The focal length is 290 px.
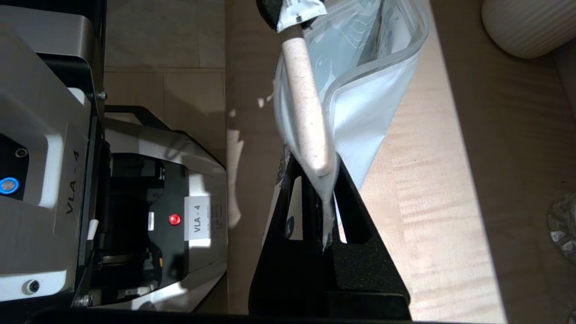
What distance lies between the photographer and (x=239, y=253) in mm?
209

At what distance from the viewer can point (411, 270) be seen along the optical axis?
0.221 metres

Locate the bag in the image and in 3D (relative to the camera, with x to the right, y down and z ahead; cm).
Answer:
(373, 90), at (3.4, -3.0, 11.9)

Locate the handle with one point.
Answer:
(306, 103)

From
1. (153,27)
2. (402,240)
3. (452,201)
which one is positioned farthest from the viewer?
(153,27)

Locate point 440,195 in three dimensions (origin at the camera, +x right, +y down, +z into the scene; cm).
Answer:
(12.8, 2.8, 24.6)

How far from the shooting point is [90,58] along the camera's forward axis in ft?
1.024

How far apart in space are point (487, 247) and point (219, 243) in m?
0.554

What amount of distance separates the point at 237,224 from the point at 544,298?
0.860 ft

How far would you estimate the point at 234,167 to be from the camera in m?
0.230

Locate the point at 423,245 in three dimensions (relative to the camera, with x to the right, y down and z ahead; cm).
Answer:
(10.5, 6.6, 22.9)

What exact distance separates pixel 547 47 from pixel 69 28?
1.637 ft

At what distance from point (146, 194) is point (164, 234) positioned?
0.123m

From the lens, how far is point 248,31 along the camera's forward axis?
255 millimetres

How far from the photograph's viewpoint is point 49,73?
23.0 cm

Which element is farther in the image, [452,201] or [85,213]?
[85,213]

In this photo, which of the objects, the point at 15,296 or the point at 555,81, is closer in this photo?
the point at 15,296

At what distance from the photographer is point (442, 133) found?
0.867 feet

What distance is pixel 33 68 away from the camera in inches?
8.14
